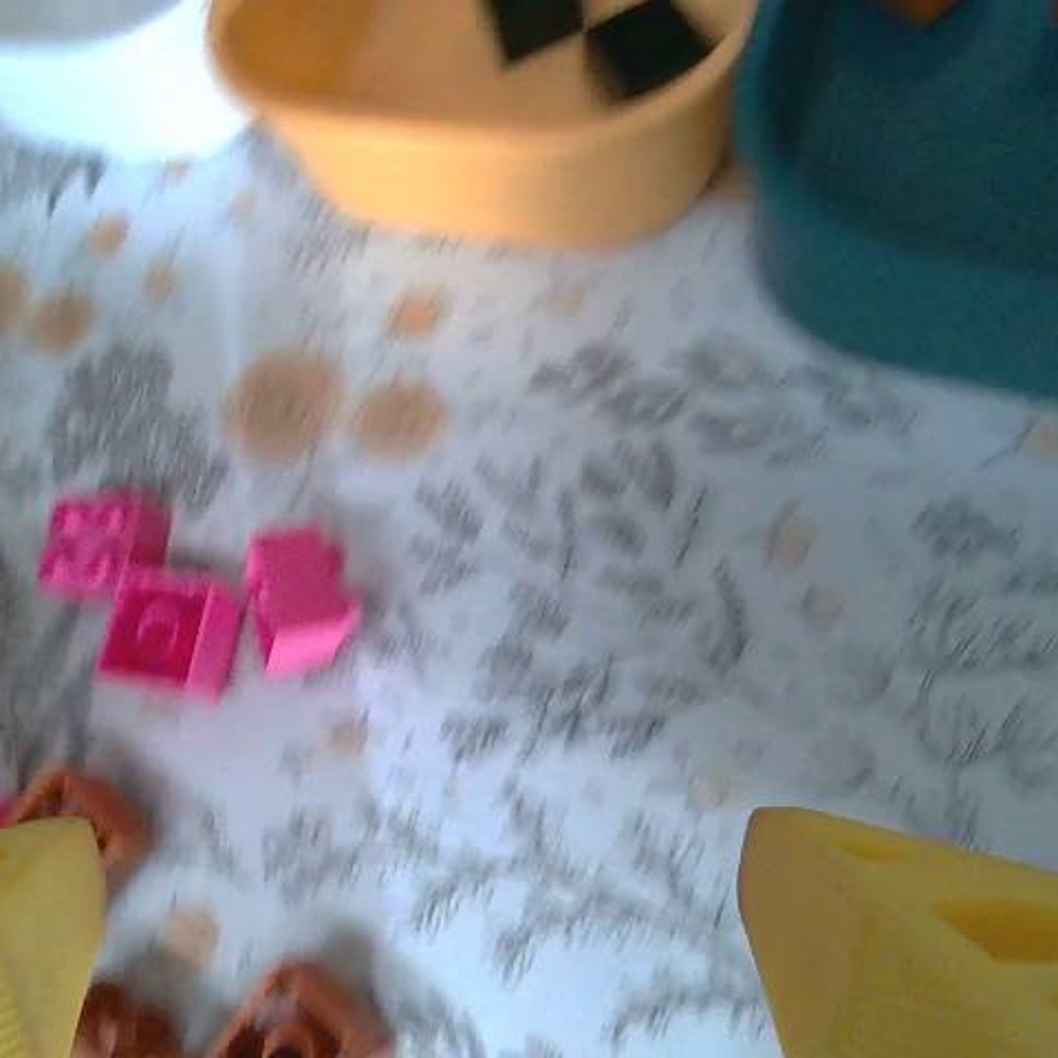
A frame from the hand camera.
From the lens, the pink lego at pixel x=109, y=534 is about 10.3 inches away.
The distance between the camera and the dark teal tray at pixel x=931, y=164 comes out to 9.7 inches.
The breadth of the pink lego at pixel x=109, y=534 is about 1.4 inches.
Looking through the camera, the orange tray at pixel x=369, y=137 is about 9.1 inches away.
